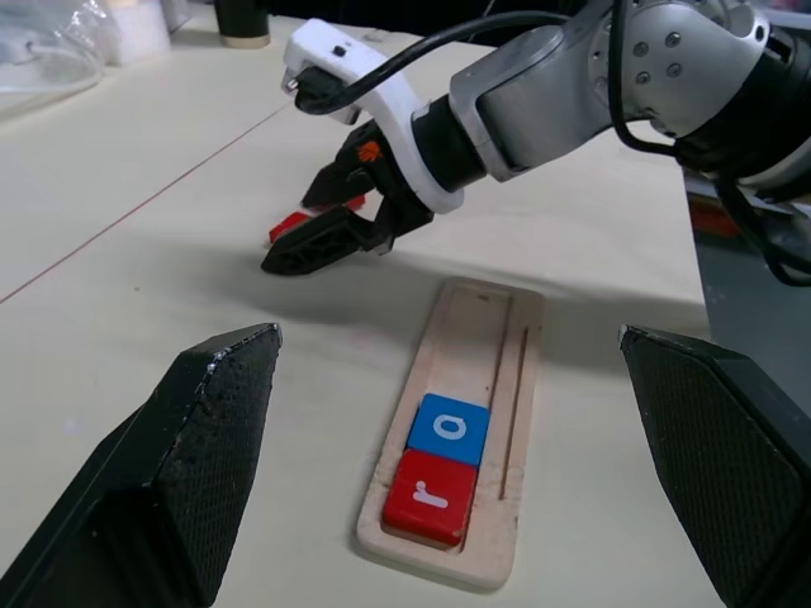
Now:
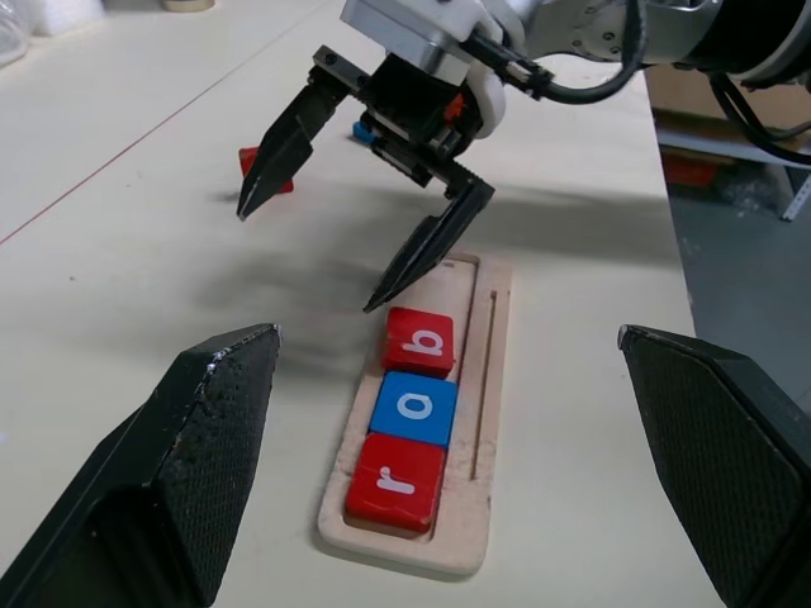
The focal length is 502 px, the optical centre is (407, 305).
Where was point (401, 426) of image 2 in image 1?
[436, 444]
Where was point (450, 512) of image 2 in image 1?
[480, 528]
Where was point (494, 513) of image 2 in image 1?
[521, 533]
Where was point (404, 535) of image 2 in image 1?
[437, 546]
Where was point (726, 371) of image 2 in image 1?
on the gripper
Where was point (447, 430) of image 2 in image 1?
[479, 451]
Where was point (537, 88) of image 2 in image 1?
moved
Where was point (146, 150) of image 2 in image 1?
[205, 174]
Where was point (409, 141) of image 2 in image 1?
moved
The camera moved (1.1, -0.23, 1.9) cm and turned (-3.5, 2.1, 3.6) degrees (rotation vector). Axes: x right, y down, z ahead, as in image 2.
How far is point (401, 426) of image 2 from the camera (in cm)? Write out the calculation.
Same point in image 1: (436, 444)
Lens distortion: small
With the camera's turn undone = (436, 444) rotated by (3.5, -2.1, -3.6) degrees = (425, 410)
Shift in x = 425 - 401 = 24 px
Pixels from centre = 425 - 407 = 18 px
Depth = (focal length * move right - pixels from centre * move ahead) / shift = (502 * 1.1 - 18 * 1.9) / 24 = (552.2 - 34.2) / 24 = 518 / 24 = 21.6 cm
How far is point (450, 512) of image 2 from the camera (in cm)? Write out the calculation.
Same point in image 1: (480, 528)
Lens distortion: small
With the camera's turn undone = (480, 528) rotated by (3.5, -2.1, -3.6) degrees = (472, 487)
Shift in y = 487 - 512 = -25 px
Pixels from centre = 487 - 305 = 182 px
Depth = (focal length * move down - pixels from centre * move ahead) / shift = (502 * (-0.23) - 182 * 1.9) / (-25) = (-115.46 - 345.8) / (-25) = -461.26 / (-25) = 18.5 cm
